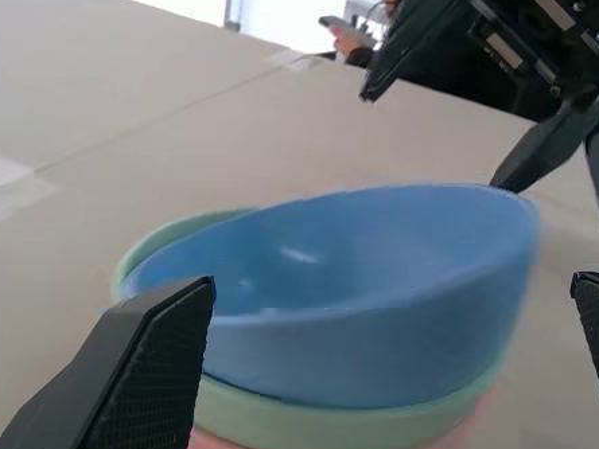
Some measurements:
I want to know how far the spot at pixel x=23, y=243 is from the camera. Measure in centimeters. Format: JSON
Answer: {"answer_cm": 29.3}
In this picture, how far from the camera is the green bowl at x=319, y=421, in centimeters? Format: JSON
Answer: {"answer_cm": 13.9}
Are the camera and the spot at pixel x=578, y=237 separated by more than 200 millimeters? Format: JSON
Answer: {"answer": true}
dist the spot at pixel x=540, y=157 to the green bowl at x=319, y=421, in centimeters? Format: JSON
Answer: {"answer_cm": 15.3}
